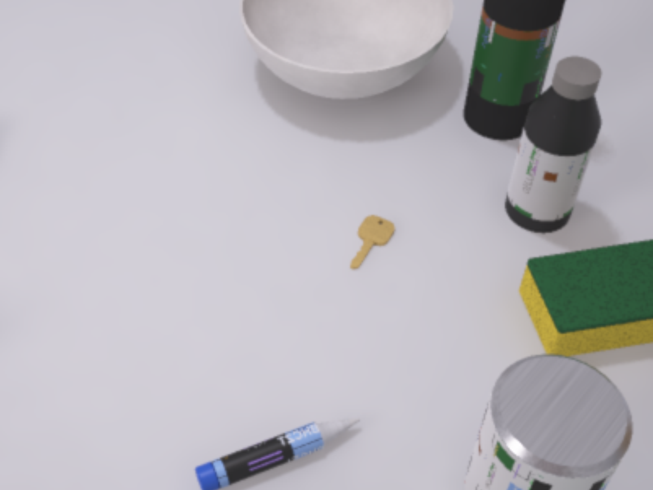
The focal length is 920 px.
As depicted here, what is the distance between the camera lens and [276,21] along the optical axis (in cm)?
85.4

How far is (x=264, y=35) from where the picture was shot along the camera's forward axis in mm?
837

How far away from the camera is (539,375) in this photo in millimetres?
520

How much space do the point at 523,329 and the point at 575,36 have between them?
0.346 metres

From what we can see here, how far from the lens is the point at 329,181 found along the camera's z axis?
759 mm

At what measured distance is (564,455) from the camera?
49.0cm

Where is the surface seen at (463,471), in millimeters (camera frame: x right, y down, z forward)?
(87, 144, 602)

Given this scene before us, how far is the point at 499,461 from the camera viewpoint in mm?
513

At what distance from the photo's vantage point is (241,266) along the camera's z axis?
27.60 inches

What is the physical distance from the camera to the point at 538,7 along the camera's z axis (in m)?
0.688

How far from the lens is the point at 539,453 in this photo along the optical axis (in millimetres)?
490

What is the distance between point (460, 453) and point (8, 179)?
42.4 cm

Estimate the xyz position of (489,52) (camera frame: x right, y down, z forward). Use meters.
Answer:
(0.128, -0.152, 0.733)

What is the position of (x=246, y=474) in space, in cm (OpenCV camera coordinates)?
(-5.1, 14.4, 58.2)
